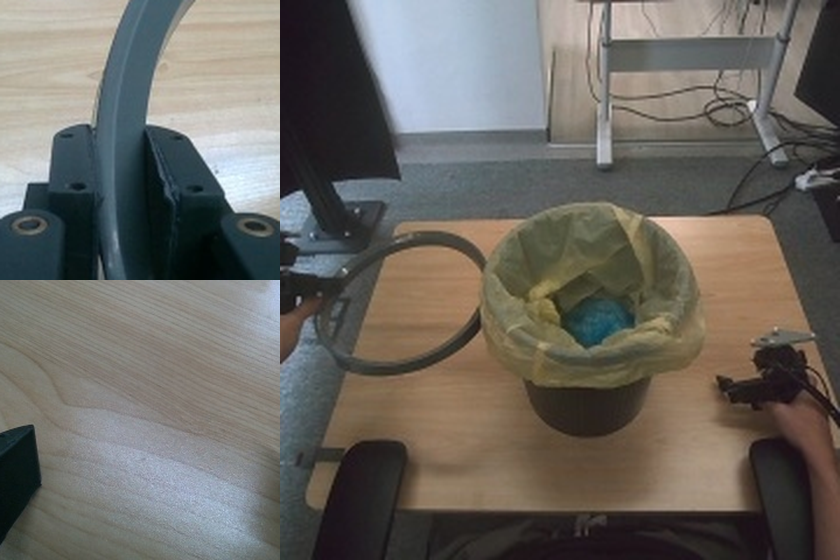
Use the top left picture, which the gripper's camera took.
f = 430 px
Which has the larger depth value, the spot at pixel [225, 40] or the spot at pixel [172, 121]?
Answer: spot at pixel [225, 40]
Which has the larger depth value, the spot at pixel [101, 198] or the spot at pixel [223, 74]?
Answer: spot at pixel [223, 74]
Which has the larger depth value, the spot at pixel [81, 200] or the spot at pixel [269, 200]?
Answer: spot at pixel [269, 200]
